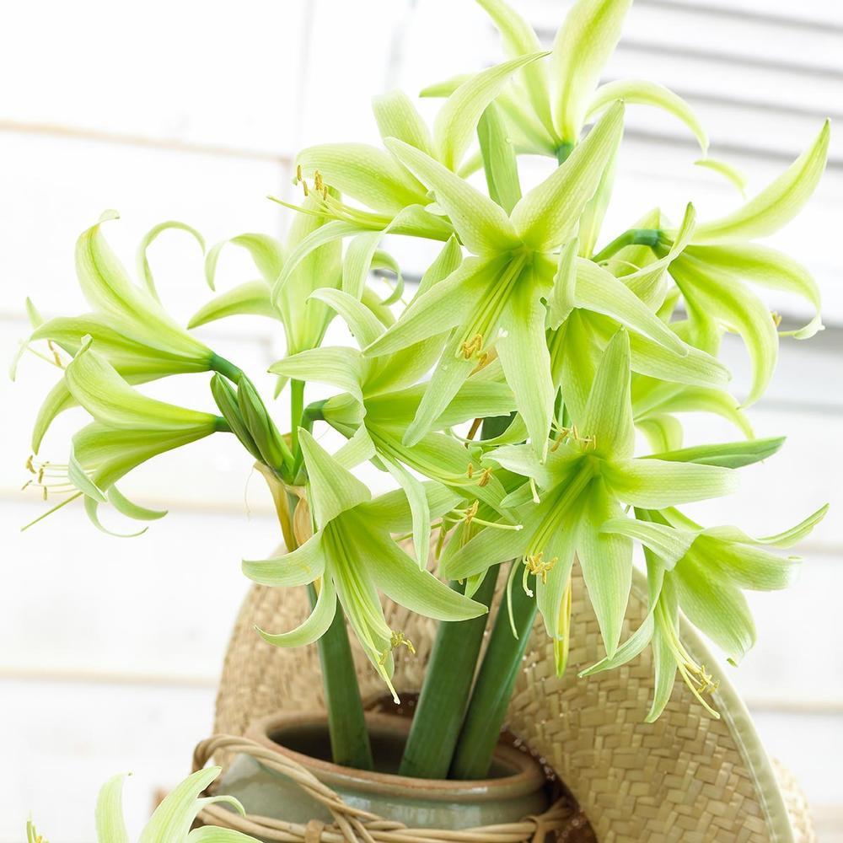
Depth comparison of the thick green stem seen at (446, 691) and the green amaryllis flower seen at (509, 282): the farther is the thick green stem.
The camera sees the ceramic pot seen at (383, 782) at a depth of 72.4 centimetres.
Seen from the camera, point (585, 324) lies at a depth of 64.3 centimetres.
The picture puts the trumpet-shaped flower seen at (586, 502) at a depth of 65.0 centimetres.
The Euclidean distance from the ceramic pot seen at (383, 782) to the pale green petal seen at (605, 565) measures 16.2 centimetres.
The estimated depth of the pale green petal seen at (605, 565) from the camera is 63.7 centimetres.
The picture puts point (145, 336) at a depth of 69.9 centimetres.
